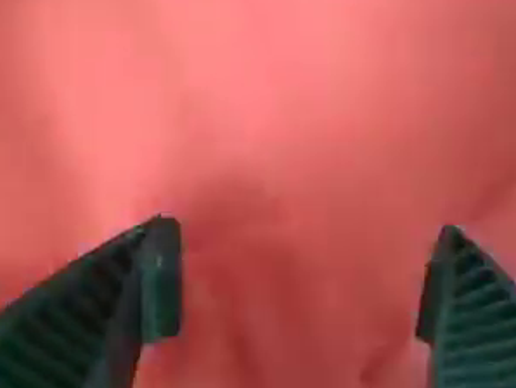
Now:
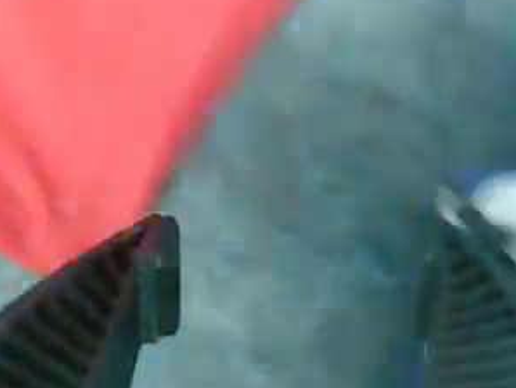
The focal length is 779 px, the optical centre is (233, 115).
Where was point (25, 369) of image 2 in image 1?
on the gripper
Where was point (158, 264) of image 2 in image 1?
on the gripper
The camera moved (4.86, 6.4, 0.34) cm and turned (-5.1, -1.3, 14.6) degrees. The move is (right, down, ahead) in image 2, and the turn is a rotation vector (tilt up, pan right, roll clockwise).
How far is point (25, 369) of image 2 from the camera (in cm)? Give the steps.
Same point in image 1: it moves with the camera, so can't triangulate
Depth ≈ 9.4 cm
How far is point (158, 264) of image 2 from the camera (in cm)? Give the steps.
Same point in image 1: it moves with the camera, so can't triangulate
Depth ≈ 12.0 cm
